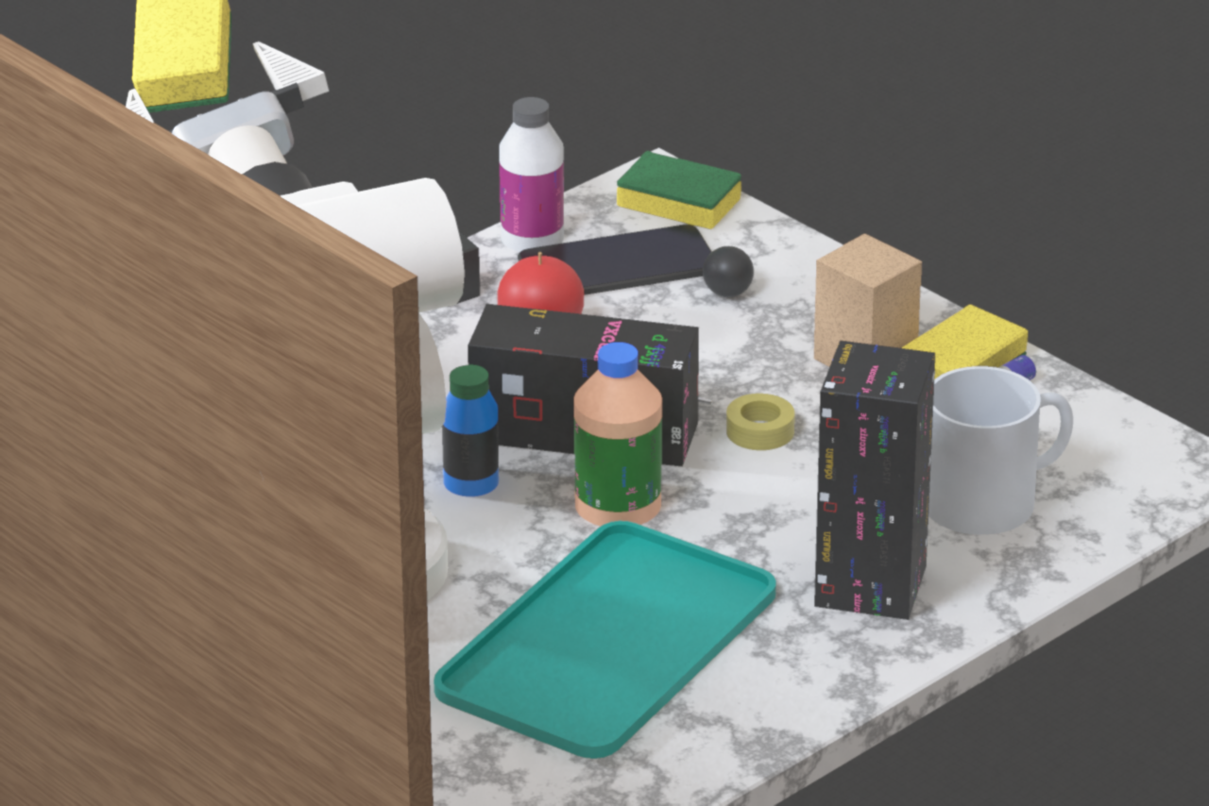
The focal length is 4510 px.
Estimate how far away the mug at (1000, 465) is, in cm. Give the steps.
Actual size ≈ 12.6 cm
Edge pixels: (998, 532), (1005, 370)
Size in pixels = √((1005 - 998)² + (532 - 370)²) = 162 px
Depth = focal length × actual size / size in pixels = 4510 × 12.6 / 162 = 350.8 cm
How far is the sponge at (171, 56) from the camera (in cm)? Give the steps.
Actual size ≈ 7.5 cm
Edge pixels: (134, 56), (229, 56)
Size in pixels = 229 - 134 = 95 px
Depth = focal length × actual size / size in pixels = 4510 × 7.5 / 95 = 356.1 cm
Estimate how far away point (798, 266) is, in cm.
377.7
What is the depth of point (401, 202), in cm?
317.6
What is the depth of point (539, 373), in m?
3.504
